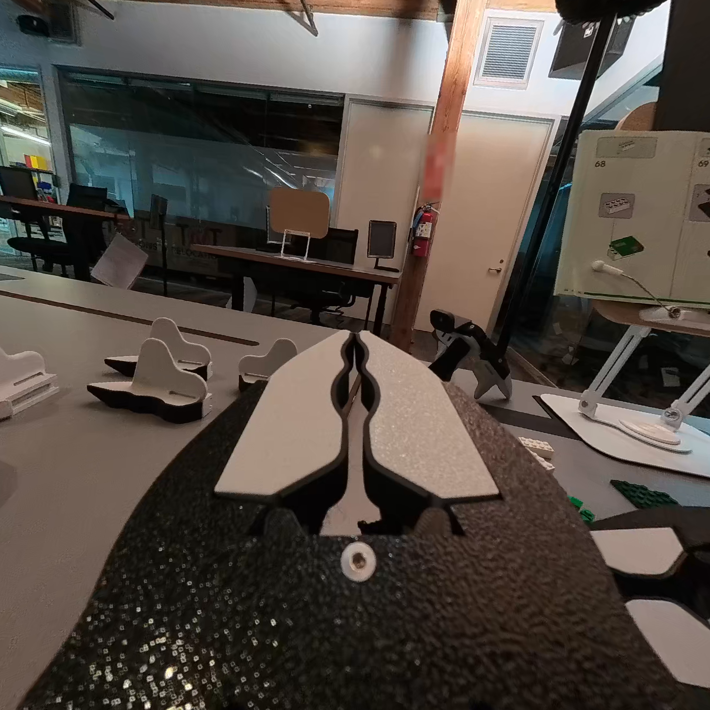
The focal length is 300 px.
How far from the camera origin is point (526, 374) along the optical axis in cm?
284.5

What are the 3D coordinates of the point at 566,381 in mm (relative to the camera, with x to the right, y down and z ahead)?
(1950, 243, 2743)

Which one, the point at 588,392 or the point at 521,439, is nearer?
the point at 521,439

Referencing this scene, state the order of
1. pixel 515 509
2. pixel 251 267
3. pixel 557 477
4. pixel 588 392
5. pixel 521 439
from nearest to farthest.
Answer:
pixel 515 509, pixel 557 477, pixel 521 439, pixel 588 392, pixel 251 267

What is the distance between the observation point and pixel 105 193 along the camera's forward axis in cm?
267.4

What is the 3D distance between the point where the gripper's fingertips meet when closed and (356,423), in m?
0.199

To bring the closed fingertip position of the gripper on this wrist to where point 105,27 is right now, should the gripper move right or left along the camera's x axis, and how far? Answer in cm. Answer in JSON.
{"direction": "left", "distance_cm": 286.5}

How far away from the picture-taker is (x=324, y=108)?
3.399 meters

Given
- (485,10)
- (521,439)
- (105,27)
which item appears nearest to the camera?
(521,439)

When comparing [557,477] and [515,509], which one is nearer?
[515,509]

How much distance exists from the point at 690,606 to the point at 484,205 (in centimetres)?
395.0

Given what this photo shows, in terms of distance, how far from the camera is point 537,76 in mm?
2906

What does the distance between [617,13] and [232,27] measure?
151.54 inches

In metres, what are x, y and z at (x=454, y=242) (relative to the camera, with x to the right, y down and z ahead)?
(1.186, -1.344, 3.545)

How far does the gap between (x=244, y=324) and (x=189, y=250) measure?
14.768ft

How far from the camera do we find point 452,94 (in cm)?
201.3

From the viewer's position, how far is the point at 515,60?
9.445ft

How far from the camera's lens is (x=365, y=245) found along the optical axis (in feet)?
12.114

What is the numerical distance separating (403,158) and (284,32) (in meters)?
1.773

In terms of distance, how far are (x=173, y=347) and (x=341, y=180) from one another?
12.636 ft

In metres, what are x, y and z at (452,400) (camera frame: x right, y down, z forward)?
(0.029, 0.014, 0.089)

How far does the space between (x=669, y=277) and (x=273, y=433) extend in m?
0.430

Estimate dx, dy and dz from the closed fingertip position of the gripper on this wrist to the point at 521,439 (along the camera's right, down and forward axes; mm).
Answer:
(182, 102, 183)

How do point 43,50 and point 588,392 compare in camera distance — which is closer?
point 588,392

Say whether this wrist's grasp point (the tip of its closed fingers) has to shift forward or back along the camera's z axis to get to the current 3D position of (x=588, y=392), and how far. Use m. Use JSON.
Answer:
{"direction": "forward", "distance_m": 0.276}

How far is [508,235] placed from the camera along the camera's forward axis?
11.278 feet

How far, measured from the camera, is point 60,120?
386.6cm
